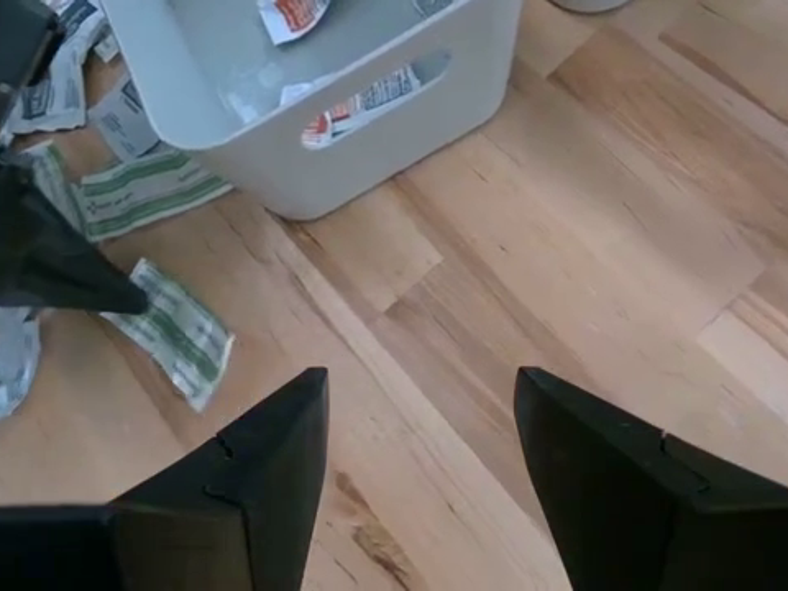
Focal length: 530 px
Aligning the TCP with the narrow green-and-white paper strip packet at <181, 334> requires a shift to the left.
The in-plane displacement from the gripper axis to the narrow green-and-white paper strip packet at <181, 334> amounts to 0.100 m to the left and 0.045 m down.
